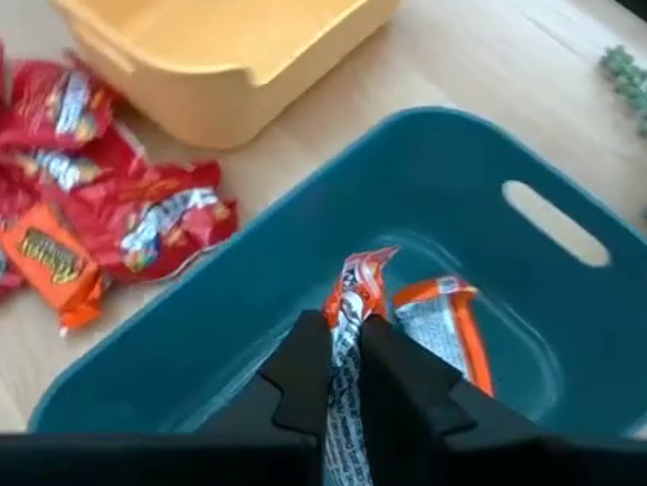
In the actual world, the surface at (441, 137) is how far from the surface at (259, 236)?
Answer: roughly 3 inches
The surface at (455, 342) to the surface at (638, 350), how far?
Answer: Looks like 3 inches.
How far away from the viewer does the surface at (455, 342) sit?
Answer: Its depth is about 9 inches.
I need to know if the surface at (441, 137) is closer than 18 inches to the camera. Write 1 for yes and 0 for no.
Answer: 1
Which one is deeper in the image, the surface at (132, 300) or the surface at (638, 350)?
Answer: The surface at (132, 300) is more distant.
Give me the depth of the surface at (340, 176).
Answer: Somewhere near 8 inches.
